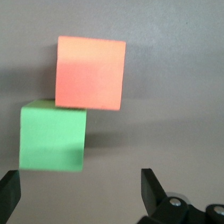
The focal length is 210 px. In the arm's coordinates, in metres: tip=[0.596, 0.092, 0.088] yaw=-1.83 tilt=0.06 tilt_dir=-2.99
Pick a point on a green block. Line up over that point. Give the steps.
Green block: pixel (52, 136)
Spot straight below the gripper: (82, 155)
Gap right in the picture: about -0.028 m
Gap up in the picture: about 0.019 m
Picture right, in the arm's axes = (cos(yaw), sin(yaw)) = (cos(-1.83), sin(-1.83)) = (-0.256, -0.967)
Picture up, in the arm's axes = (-sin(yaw), cos(yaw)) = (0.967, -0.256)
Move = gap right * picture right + gap up * picture up = -0.028 * (-0.256, -0.967) + 0.019 * (0.967, -0.256) = (0.026, 0.022) m
New position = tip + move = (0.596, 0.092) + (0.026, 0.022) = (0.622, 0.114) m
Distance to move = sqrt(0.026^2 + 0.022^2) = 0.034 m
Lined up before moving (within 0.02 m)? 0.034 >= 0.02, so no
